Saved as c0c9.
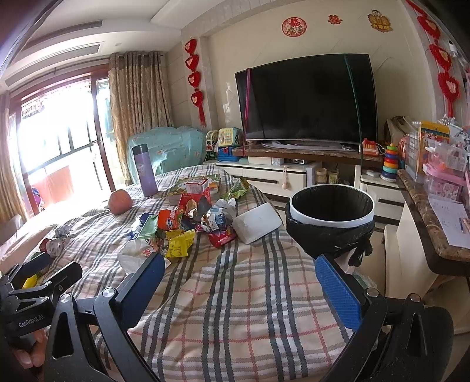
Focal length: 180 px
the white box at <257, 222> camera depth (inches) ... 12
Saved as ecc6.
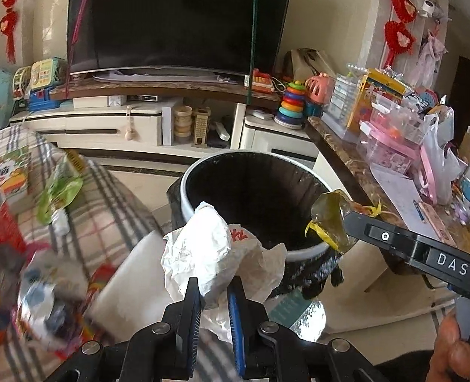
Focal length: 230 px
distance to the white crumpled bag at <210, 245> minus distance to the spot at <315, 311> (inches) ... -15
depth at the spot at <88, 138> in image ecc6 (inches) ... 43
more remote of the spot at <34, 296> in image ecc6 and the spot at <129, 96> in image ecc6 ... spot at <129, 96> in image ecc6
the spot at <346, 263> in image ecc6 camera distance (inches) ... 22
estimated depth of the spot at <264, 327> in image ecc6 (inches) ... 3
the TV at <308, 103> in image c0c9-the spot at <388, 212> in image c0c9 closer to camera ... spot at <388, 212> in image c0c9
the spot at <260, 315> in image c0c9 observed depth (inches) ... 7
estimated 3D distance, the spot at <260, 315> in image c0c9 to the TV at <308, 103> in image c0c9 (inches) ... 55
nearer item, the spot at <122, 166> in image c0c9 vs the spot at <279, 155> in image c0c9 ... spot at <279, 155> in image c0c9
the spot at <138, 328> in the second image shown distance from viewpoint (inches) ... 5
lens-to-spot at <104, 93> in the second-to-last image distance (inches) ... 65
